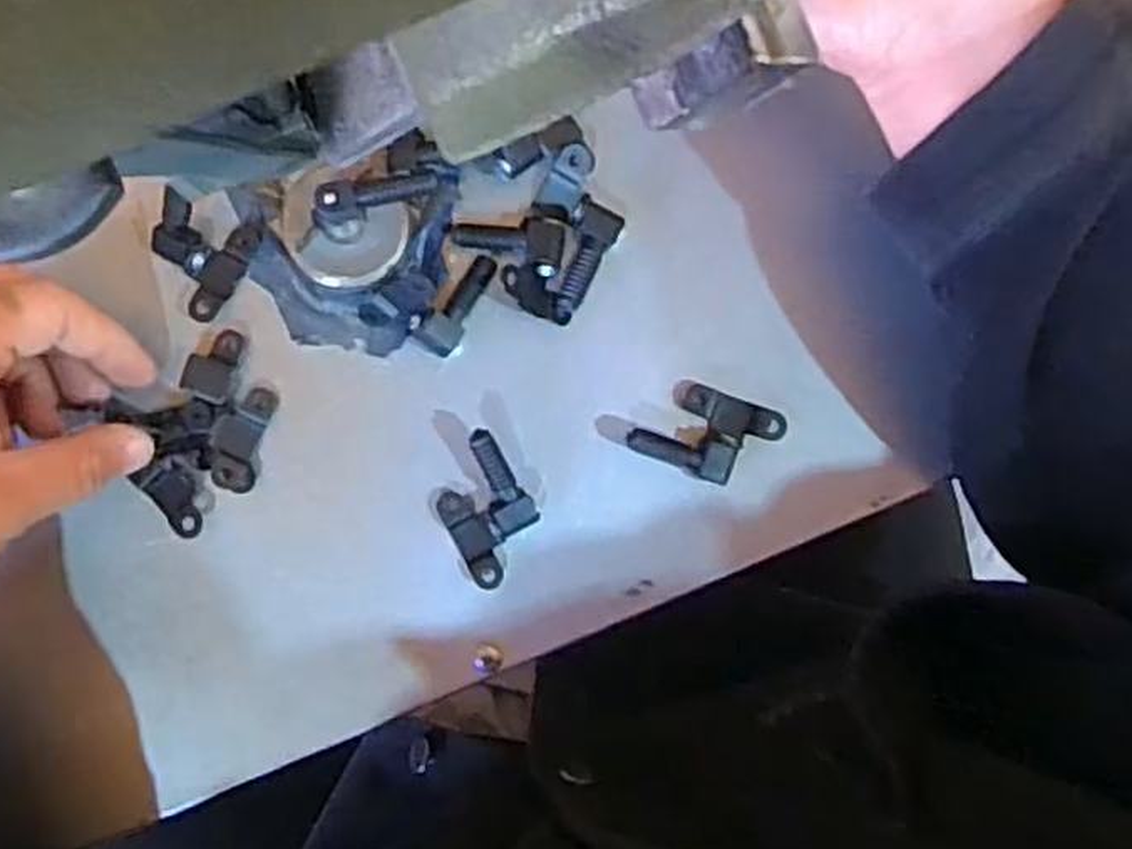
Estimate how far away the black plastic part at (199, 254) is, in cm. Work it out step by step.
Endpoints: (243, 221), (202, 323)
Physical size ≈ 3.5 cm
Size in the image = sqrt((243 - 202)^2 + (323 - 221)^2) = 110 px
Focal length ≈ 1000 px
Distance = focal length * physical size / size in the image = 1000 * 3.5 / 110 = 31.8 cm
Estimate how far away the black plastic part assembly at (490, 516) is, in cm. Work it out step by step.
Endpoints: (478, 429), (491, 590)
Physical size ≈ 5.3 cm
Size in the image = sqrt((491 - 478)^2 + (590 - 429)^2) = 162 px
Distance = focal length * physical size / size in the image = 1000 * 5.3 / 162 = 32.7 cm
